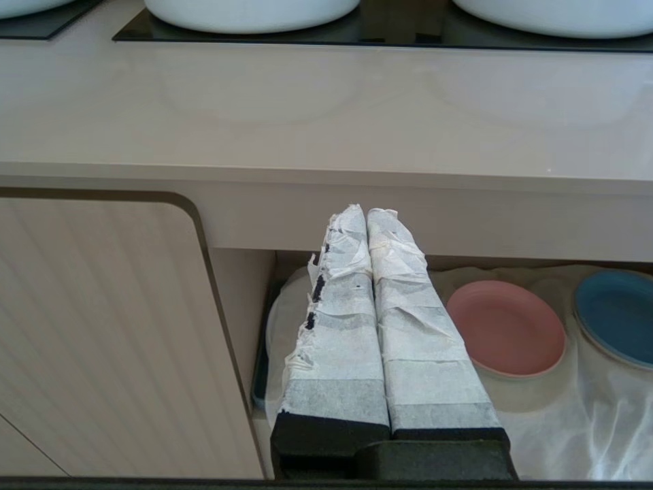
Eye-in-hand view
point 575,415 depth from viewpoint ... 26 inches
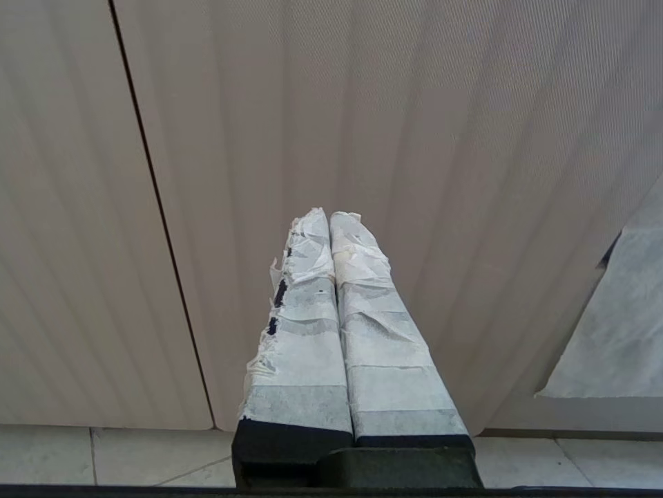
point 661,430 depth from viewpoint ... 29 inches
